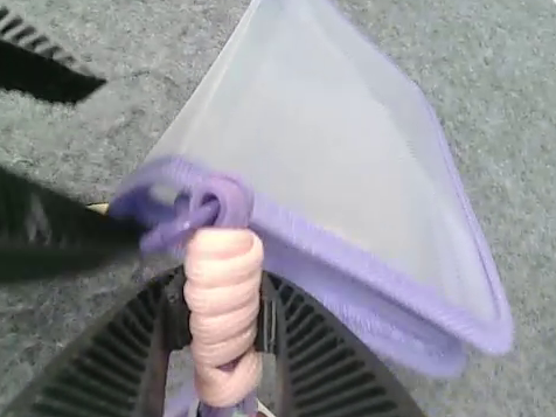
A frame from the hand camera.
Please tell me whether the spot at pixel (19, 415) or the spot at pixel (138, 71) is farther from the camera.
spot at pixel (138, 71)
Please tell me whether the spot at pixel (0, 391) or the spot at pixel (300, 304) is farther from the camera.
spot at pixel (0, 391)
Please tell me whether the spot at pixel (219, 272) or the spot at pixel (502, 138) is farther from the camera.
spot at pixel (502, 138)
distance camera the spot at pixel (65, 217)
In m, please. Number only.
0.115
Tell me how far it is between the spot at pixel (0, 391) and the spot at pixel (502, 138). In m, please. Number only.
0.313
